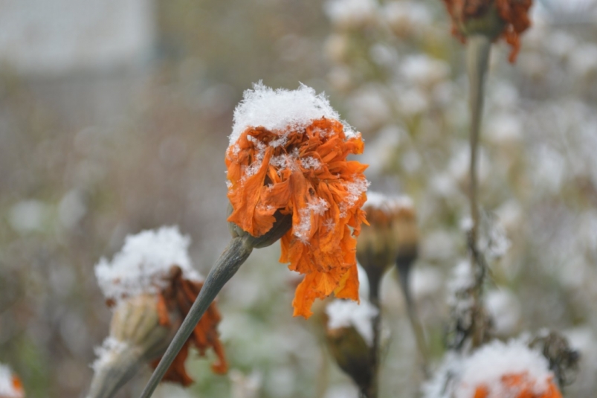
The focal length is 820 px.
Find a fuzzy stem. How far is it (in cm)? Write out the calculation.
Position in the image: (477, 108)
Opposite edges: (475, 344), (477, 34)
Span in pixels = sqrt((477 - 475)**2 + (344 - 34)**2) = 310 px
True span ~ 11.0 cm
Distance = focal length * true span / span in pixels = 820 * 11.0 / 310 = 29.1 cm
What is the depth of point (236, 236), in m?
0.22
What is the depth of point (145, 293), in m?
0.26
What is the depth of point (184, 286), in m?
0.27
